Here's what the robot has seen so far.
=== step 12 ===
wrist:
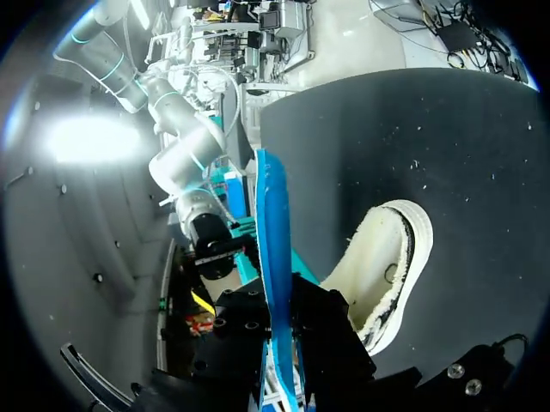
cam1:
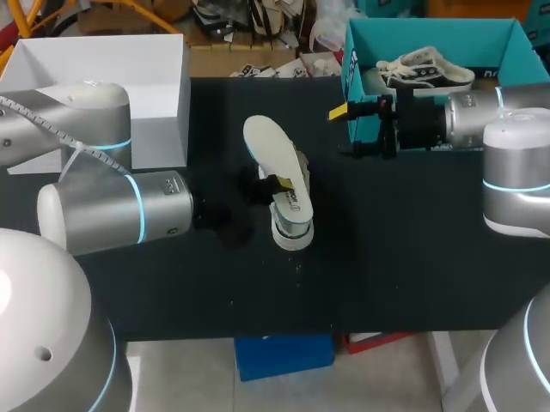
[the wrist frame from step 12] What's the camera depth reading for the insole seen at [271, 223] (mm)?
approximately 76 millimeters

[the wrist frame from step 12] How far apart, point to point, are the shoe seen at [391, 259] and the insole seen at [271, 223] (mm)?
approximately 181 millimeters

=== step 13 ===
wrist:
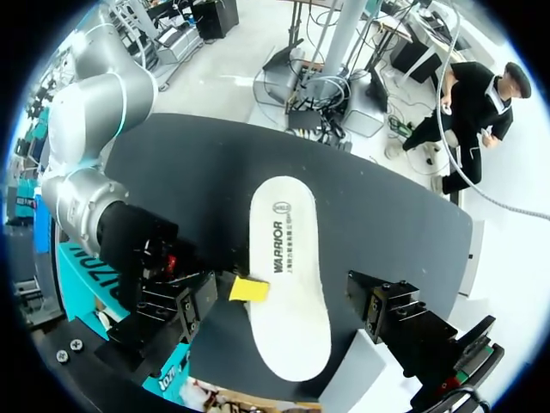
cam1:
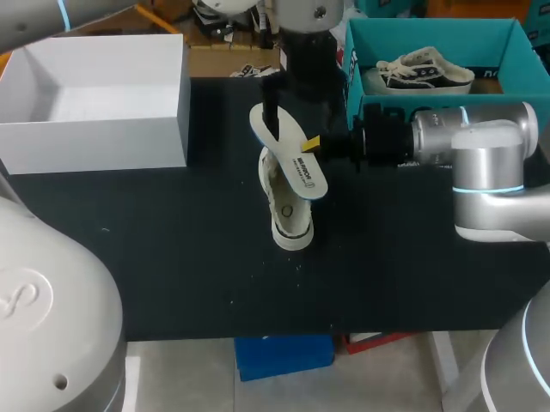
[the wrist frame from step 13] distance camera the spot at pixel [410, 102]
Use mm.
approximately 1172 millimeters

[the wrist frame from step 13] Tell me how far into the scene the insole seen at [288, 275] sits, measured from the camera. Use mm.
approximately 169 millimeters

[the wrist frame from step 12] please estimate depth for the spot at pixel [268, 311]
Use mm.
approximately 77 millimeters

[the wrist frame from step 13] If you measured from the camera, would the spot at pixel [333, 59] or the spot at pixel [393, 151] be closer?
the spot at pixel [333, 59]

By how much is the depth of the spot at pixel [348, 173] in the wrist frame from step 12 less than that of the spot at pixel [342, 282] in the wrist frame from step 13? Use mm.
87 millimeters

